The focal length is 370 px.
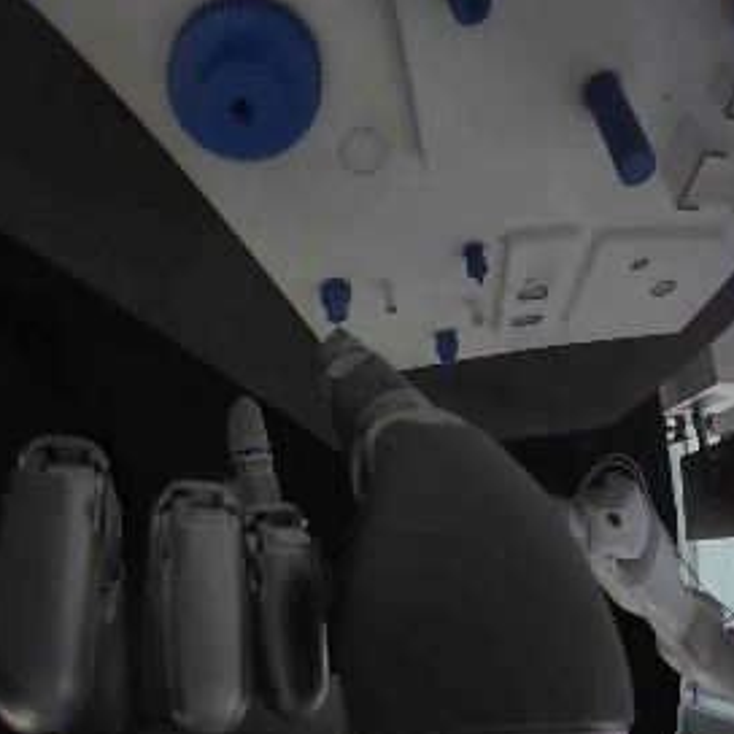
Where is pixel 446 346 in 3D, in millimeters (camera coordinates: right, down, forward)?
(72, -16, 328)

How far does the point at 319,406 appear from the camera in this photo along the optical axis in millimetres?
486

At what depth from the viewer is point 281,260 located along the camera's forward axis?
0.771 feet

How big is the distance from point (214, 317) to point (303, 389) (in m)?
0.17

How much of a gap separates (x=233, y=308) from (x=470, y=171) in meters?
0.19

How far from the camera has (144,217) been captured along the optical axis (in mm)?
186

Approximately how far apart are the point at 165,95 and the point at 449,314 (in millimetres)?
244

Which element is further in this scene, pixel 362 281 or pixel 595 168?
pixel 362 281

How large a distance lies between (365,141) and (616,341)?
1.107ft

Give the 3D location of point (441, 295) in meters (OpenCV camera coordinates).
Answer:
(0.058, -0.046, 0.287)

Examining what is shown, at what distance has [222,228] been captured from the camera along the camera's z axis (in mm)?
207

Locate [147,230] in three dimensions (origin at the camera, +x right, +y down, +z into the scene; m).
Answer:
(-0.131, -0.074, 0.195)

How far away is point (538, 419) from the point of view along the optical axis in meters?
0.61

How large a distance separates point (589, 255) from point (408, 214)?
0.14 m

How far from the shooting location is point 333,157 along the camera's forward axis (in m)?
0.18

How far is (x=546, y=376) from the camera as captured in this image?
446 mm

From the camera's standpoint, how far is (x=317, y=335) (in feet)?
1.05

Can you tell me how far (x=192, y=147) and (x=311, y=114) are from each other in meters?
0.06

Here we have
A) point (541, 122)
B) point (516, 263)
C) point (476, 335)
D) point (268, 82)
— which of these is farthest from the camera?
point (476, 335)

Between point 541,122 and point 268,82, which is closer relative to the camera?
point 268,82

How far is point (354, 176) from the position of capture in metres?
0.19

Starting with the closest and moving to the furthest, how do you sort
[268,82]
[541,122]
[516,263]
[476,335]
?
[268,82] < [541,122] < [516,263] < [476,335]

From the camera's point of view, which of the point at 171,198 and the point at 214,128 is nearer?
the point at 214,128
